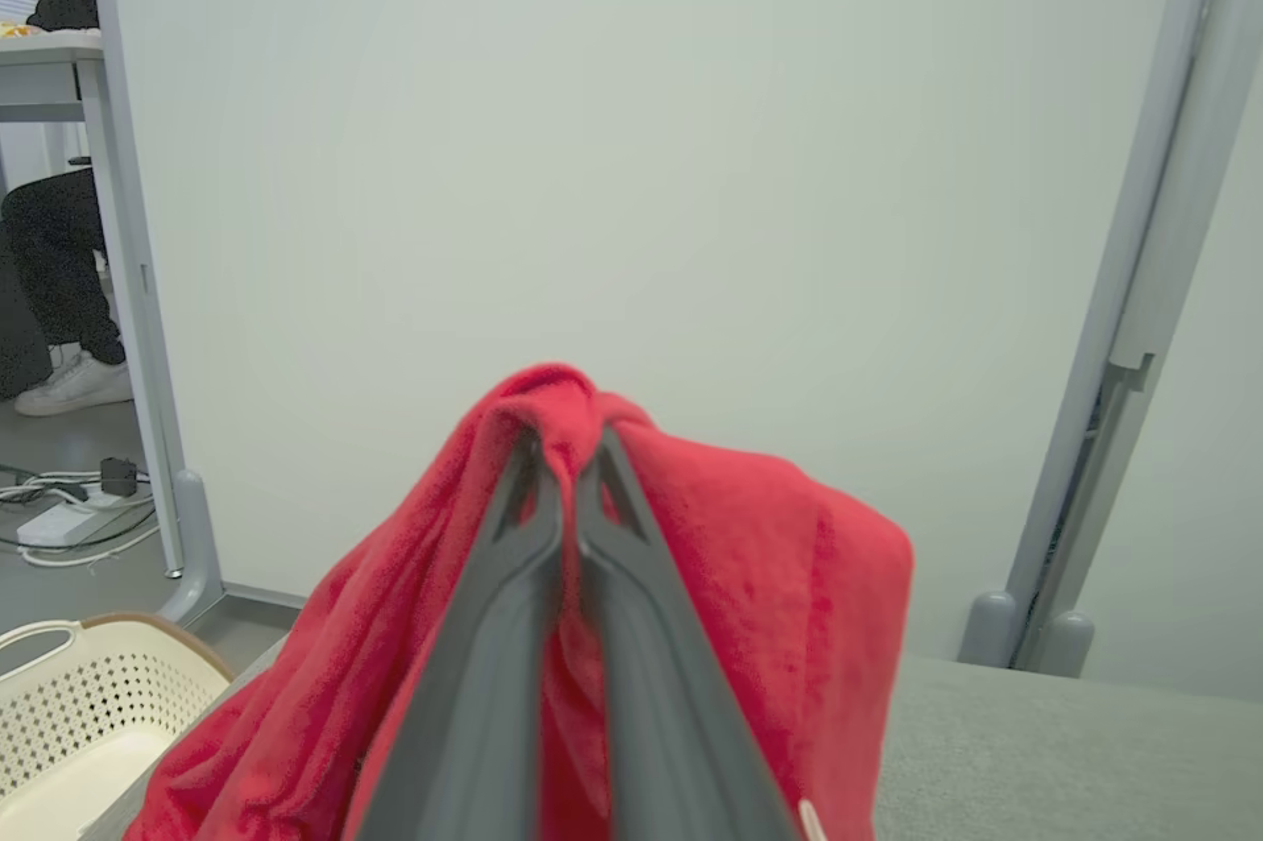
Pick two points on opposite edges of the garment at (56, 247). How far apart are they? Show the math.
True size ≈ 42.2 cm
Edges: (44, 179), (74, 341)
Size in pixels = √((74 − 44)² + (341 − 179)²) = 165 px
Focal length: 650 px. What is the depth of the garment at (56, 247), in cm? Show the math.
Distance = focal length × true size ÷ size in pixels = 650 × 42.2 ÷ 165 = 166.2 cm
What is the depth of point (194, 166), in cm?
70.3
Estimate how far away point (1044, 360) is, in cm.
57.8
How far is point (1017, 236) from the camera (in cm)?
55.3
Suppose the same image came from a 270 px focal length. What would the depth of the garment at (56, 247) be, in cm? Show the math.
Distance = focal length × true size ÷ size in pixels = 270 × 42.2 ÷ 165 = 69.1 cm
